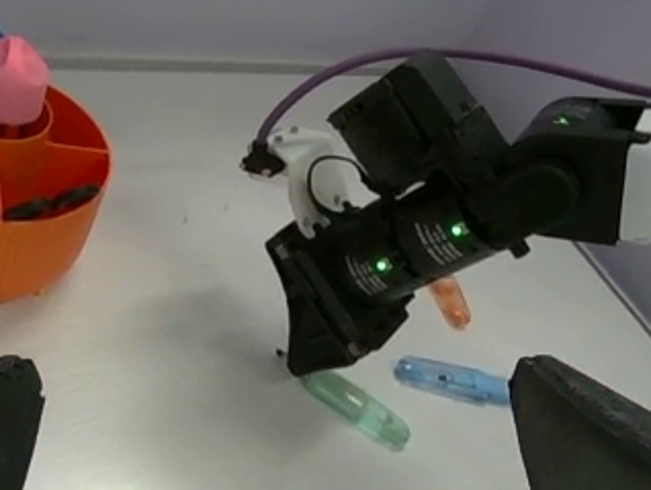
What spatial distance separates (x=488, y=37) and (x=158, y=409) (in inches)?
28.13

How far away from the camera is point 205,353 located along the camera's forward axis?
57.0 centimetres

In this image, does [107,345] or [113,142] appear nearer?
[107,345]

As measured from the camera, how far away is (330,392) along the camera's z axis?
0.589m

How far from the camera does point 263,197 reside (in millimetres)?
719

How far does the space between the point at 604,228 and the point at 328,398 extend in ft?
0.842

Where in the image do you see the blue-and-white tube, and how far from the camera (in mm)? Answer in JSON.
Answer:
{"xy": [453, 380], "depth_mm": 651}

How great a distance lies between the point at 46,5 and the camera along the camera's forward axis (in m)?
0.697

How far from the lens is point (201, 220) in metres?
0.663

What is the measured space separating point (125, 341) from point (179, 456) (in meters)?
0.092

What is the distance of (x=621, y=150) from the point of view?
389mm

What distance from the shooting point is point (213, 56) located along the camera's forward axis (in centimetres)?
83.7

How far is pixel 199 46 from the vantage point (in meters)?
0.826

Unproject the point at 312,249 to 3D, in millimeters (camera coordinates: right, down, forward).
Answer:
(-9, 3, 510)

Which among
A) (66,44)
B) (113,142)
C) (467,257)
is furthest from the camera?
(66,44)

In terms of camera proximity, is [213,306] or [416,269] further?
[213,306]

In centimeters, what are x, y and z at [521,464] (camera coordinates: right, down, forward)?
(15.5, 17.5, 63.4)

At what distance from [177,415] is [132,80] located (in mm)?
357
